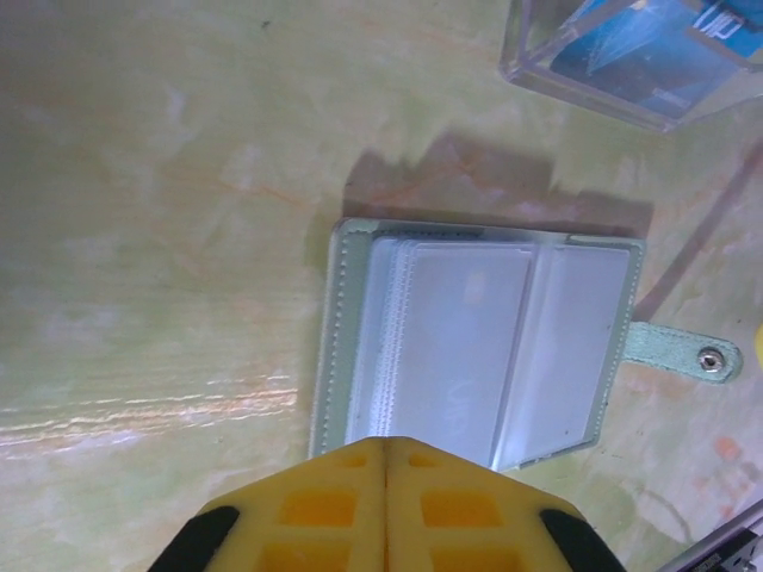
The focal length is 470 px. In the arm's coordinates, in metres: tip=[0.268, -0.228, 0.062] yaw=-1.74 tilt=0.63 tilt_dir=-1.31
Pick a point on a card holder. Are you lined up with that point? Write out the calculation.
Card holder: at (477, 347)
Spot straight below the gripper: (292, 349)
Gap right in the image ~ 0.060 m
Gap up in the image ~ -0.008 m
Image right, in the arm's axes = (cos(yaw), sin(yaw)) = (cos(-1.74), sin(-1.74)) = (-0.168, -0.986)
Image up, in the arm's axes = (-sin(yaw), cos(yaw)) = (0.986, -0.168)
Move = gap right * image right + gap up * image up = 0.060 * (-0.168, -0.986) + (-0.008) * (0.986, -0.168) = (-0.018, -0.058) m
Target = tip + move = (0.268, -0.228) + (-0.018, -0.058) = (0.250, -0.286) m
Length of the move = sqrt((-0.018)**2 + (-0.058)**2) = 0.061 m
Lined up (within 0.02 m)? 0.061 >= 0.02, so no
